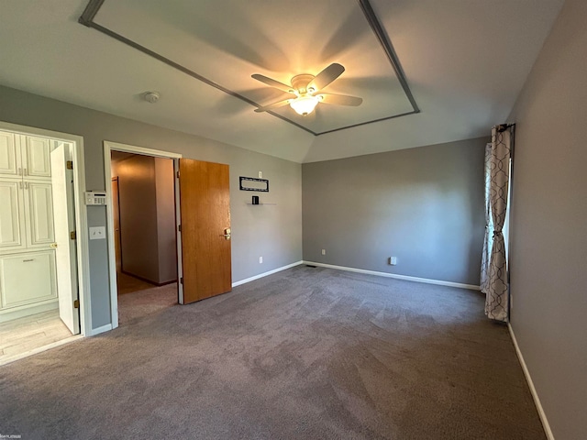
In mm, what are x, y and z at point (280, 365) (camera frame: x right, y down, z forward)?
(-117, 1276, 2096)

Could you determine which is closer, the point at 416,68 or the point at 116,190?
the point at 416,68

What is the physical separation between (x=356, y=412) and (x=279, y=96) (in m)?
3.16

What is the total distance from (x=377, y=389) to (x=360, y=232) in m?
3.39

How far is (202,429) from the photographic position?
4.88ft

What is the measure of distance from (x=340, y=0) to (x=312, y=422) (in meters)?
2.75

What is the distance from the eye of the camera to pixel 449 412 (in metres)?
1.61

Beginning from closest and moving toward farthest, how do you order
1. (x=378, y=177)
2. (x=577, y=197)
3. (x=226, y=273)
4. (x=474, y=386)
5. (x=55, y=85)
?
1. (x=577, y=197)
2. (x=474, y=386)
3. (x=55, y=85)
4. (x=226, y=273)
5. (x=378, y=177)

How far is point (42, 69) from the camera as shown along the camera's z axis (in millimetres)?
2004

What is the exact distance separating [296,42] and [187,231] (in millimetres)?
2694

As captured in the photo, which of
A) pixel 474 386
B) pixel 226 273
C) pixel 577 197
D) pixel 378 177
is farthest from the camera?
pixel 378 177

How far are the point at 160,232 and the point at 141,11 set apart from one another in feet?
11.3

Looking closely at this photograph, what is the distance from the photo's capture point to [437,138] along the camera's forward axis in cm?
395

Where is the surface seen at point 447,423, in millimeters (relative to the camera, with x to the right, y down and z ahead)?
(982, 1298, 1525)

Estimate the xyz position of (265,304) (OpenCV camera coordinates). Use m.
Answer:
(-0.40, 1.21, 3.39)

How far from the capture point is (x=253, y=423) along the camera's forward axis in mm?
1527

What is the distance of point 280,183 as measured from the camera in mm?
5129

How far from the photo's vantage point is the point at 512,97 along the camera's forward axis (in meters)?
2.57

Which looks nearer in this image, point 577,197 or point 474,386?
point 577,197

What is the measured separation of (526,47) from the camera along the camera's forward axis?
5.94 feet

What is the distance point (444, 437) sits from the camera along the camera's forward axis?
1425 mm

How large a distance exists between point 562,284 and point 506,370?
113 centimetres

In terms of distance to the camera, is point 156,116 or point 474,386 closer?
point 474,386
